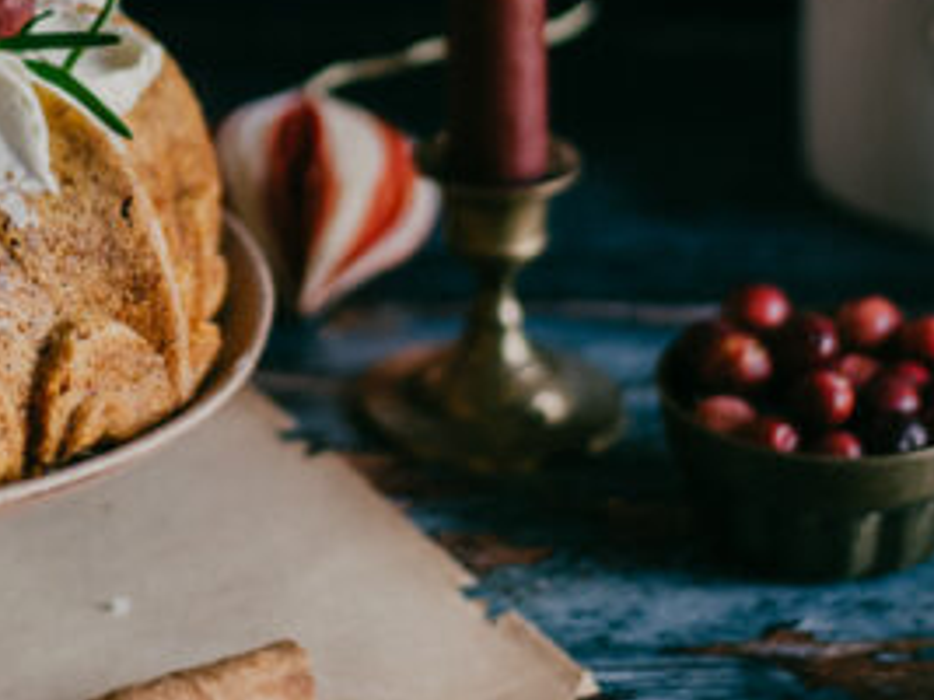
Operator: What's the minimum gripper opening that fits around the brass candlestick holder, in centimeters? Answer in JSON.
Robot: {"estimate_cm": 7.0}
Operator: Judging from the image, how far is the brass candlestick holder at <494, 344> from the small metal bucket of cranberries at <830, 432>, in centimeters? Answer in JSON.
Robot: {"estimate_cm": 10.2}
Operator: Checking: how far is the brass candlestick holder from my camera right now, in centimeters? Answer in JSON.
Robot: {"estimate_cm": 107.9}
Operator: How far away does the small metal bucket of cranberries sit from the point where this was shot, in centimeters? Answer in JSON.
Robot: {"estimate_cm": 100.5}
